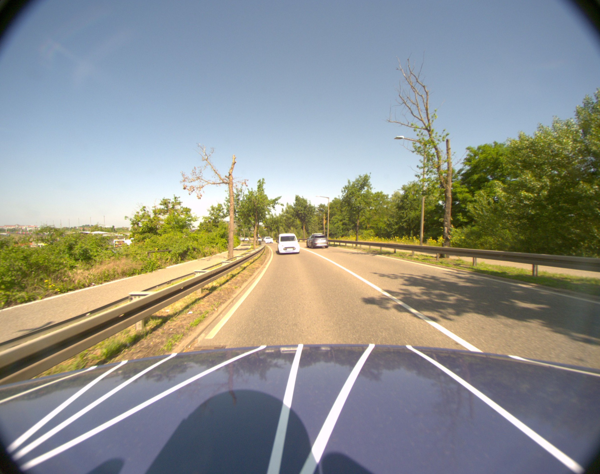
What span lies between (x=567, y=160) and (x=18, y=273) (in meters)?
19.4

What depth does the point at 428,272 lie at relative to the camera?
28.0 feet

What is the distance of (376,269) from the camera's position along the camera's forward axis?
956 cm

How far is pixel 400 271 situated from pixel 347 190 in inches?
576

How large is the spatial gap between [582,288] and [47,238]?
15484mm

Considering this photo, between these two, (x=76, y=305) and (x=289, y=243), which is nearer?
(x=76, y=305)

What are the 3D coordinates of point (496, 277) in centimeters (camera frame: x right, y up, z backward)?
(624, -122, -673)

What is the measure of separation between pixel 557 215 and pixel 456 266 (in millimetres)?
7199

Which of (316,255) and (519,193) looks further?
(316,255)

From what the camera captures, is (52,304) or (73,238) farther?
(73,238)

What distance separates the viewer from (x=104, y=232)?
903cm

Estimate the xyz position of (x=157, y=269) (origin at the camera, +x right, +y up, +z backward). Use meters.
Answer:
(-6.19, -1.28, -9.10)

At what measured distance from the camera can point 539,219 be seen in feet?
35.7

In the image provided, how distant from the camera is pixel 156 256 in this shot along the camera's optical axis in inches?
409

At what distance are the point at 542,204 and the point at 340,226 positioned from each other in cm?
4180

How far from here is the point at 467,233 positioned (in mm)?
15756

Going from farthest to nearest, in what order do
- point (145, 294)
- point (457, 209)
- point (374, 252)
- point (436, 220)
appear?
point (436, 220) > point (457, 209) > point (374, 252) > point (145, 294)

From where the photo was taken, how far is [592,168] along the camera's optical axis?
9.36 metres

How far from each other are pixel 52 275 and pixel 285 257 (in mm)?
12284

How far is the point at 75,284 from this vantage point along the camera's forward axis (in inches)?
228

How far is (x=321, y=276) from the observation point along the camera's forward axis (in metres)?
8.47

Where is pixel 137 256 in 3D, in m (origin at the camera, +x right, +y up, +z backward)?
(-8.48, -0.87, -10.92)

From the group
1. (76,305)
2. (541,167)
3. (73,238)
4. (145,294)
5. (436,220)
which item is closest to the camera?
(76,305)
